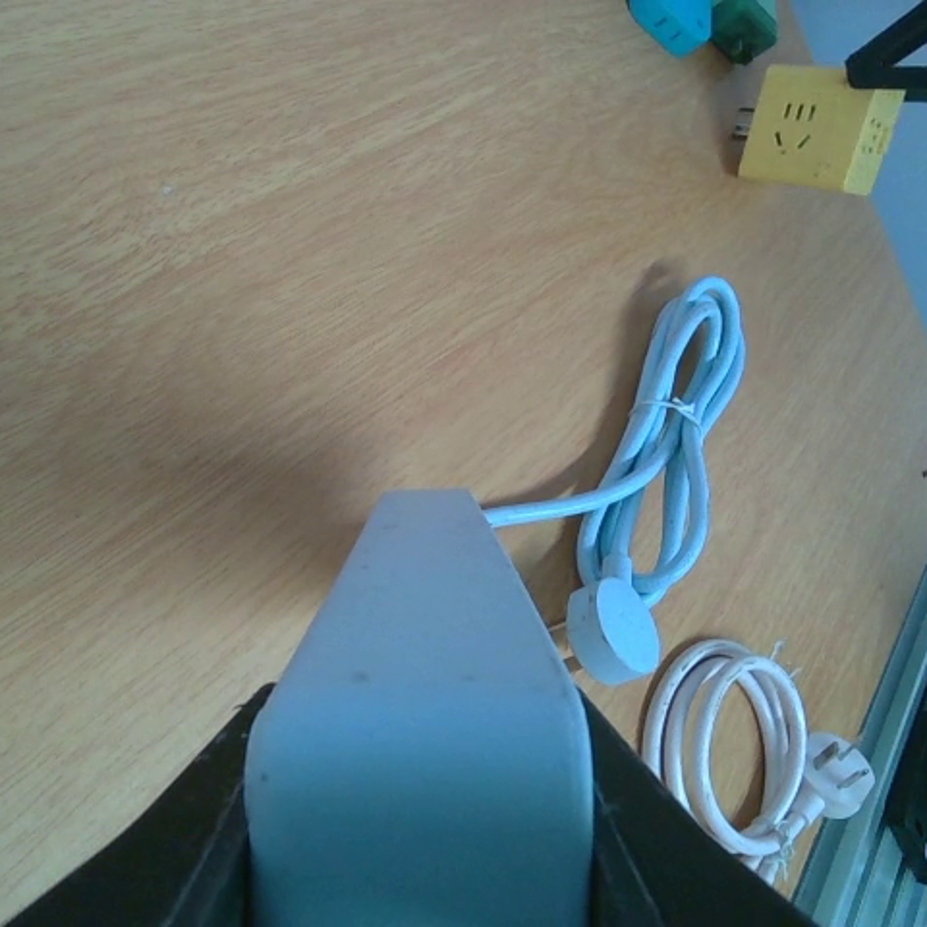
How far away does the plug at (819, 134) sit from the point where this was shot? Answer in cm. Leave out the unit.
40.8
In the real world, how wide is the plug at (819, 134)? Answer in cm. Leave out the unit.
7.1
